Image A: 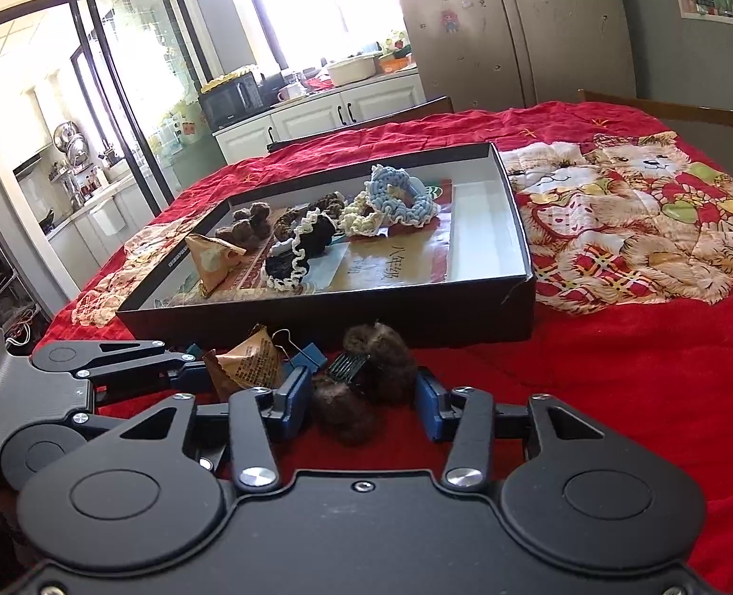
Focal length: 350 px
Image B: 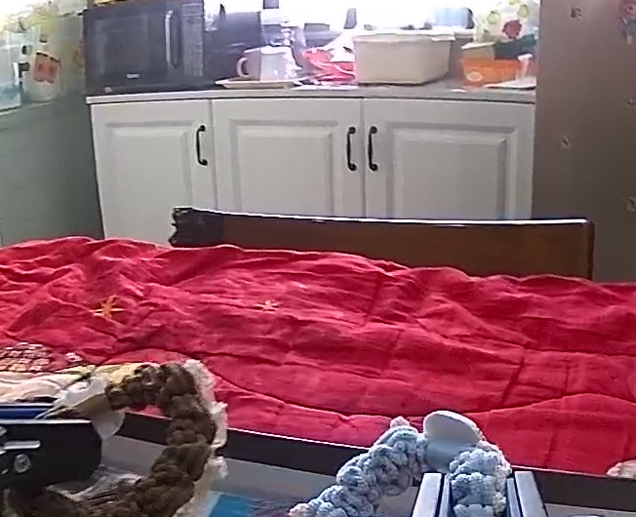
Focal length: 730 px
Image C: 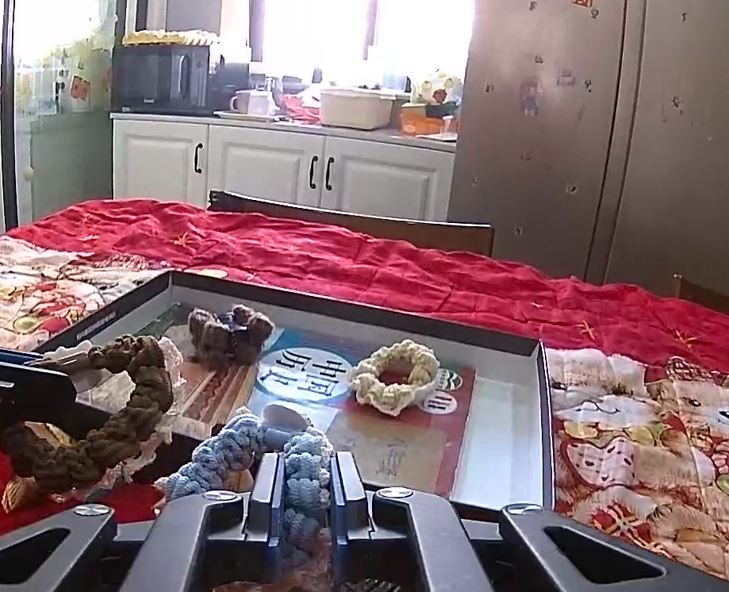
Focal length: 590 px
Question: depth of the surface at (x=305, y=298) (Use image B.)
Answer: 53.8 centimeters

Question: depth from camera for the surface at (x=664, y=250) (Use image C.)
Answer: 139.0 centimeters

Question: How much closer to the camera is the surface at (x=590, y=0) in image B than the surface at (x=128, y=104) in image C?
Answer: 94.4 centimeters

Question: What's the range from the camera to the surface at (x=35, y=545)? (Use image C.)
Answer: 6.9 centimeters

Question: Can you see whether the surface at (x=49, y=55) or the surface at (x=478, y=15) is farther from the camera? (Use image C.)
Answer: the surface at (x=49, y=55)

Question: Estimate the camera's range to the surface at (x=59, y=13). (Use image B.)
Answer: 213.6 centimeters

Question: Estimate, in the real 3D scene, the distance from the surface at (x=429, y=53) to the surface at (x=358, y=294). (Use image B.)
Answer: 138.6 centimeters

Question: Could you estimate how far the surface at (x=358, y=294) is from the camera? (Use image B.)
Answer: 53.8 centimeters

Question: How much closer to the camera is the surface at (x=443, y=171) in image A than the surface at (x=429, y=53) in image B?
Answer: 146.4 centimeters

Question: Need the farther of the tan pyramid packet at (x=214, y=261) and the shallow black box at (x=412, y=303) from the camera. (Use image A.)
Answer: the tan pyramid packet

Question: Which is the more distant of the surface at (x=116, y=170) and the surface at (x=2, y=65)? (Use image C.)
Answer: the surface at (x=116, y=170)

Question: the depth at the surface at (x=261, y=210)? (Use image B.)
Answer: 198.0 centimeters

